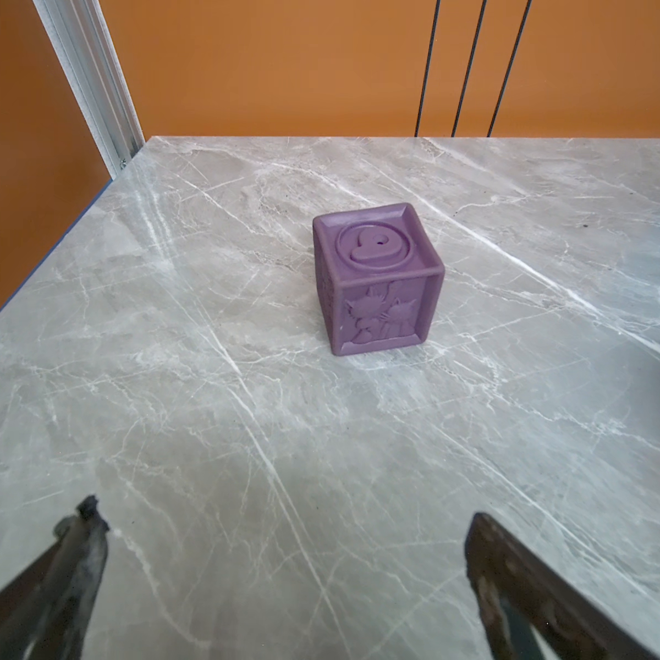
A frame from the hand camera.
Robot, is the dark purple cube at <378, 276> under 7 cm from your finger tips?
Answer: No.
